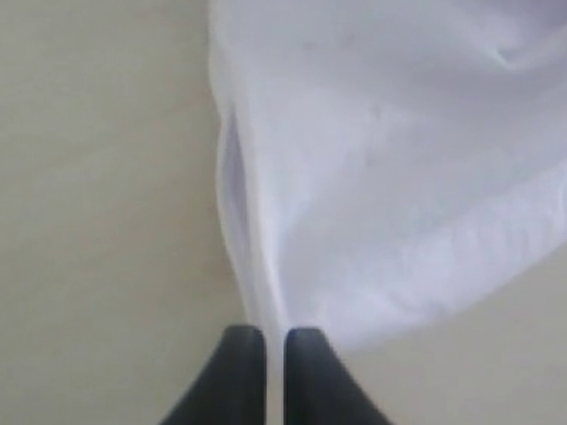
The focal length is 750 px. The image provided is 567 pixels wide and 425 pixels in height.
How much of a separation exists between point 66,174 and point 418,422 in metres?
0.117

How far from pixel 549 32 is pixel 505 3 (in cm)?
1.5

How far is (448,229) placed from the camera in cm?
19.9

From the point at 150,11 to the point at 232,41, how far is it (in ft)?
0.073

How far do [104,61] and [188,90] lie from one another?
0.022 m

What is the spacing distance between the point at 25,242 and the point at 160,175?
0.036m

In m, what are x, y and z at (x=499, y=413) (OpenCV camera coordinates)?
(0.063, 0.059, 0.220)

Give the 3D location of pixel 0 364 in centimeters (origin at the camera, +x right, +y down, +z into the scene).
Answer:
(-6.6, 3.6, 17.5)

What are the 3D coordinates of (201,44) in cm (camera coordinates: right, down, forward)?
(-2.1, -4.4, 19.7)

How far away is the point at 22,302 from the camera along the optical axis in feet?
0.583

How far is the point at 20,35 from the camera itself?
0.183 metres

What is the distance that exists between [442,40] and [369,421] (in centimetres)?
13.4

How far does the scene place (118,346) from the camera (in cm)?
18.4

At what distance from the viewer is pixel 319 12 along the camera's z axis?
0.197 metres

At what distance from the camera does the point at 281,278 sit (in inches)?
7.30

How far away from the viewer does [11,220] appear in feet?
0.586

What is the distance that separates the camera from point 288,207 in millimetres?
189

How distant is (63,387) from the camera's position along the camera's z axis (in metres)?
0.179
